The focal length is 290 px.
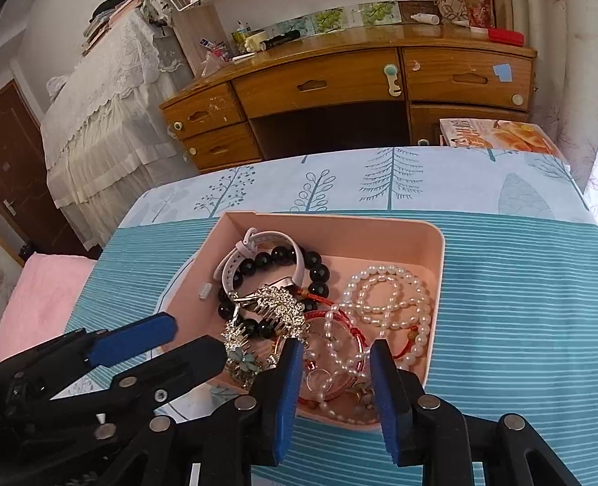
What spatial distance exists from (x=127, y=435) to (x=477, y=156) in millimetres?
341

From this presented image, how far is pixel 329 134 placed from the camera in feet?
2.956

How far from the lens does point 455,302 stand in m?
0.161

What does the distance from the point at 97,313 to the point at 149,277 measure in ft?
0.326

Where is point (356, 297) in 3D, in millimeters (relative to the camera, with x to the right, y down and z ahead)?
(39, 36, 187)

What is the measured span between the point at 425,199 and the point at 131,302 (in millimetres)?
316

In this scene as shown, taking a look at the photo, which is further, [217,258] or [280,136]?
[280,136]

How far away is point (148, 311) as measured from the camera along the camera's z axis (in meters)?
0.254

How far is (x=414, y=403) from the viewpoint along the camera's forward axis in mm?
70

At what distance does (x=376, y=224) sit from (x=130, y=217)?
1.380 feet

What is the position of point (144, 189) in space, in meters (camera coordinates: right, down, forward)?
(-0.678, -0.247, 1.112)

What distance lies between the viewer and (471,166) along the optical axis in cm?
24.4

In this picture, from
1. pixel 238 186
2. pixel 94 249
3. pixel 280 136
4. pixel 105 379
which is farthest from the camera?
pixel 94 249

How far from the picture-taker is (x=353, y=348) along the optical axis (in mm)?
156

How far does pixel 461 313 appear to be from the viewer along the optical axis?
0.154 meters

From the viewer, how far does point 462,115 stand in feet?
1.940

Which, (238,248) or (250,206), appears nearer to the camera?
(238,248)
